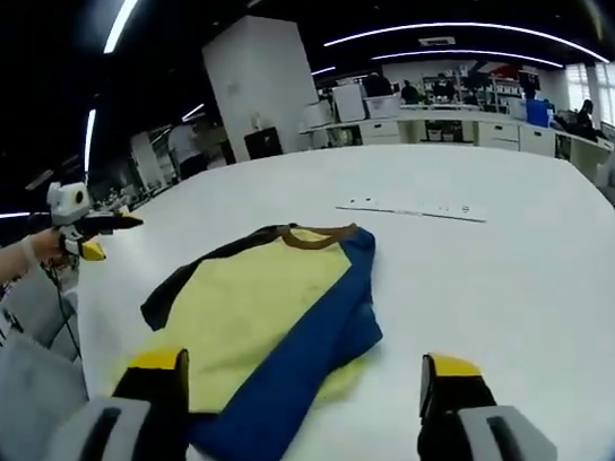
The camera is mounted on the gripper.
The range from the camera to point <491, 293> is 19.7 centimeters.
In the depth comparison of point <259, 417> and the white strip at <413, 209>, the closer one is point <259, 417>.
When point <352, 380> and point <432, 174> are compared by distance to the camera, the closer is point <352, 380>.
Of point <266, 410> and point <303, 365>, nearest the camera position is point <266, 410>.
Point <407, 135> appears at a camera distance of 212.5 centimeters.
From point <266, 410> to the white strip at <413, 209> it is 38.2 centimeters.
